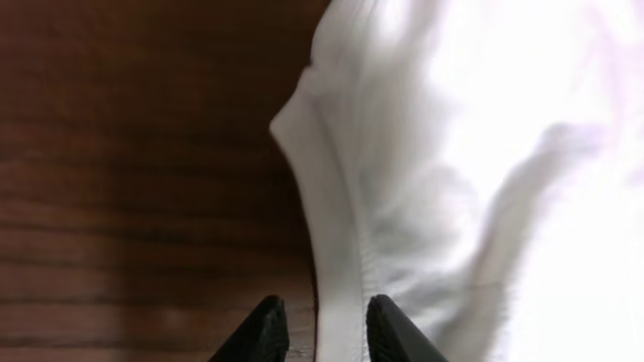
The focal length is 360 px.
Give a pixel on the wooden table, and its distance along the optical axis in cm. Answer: (116, 153), 10 cm
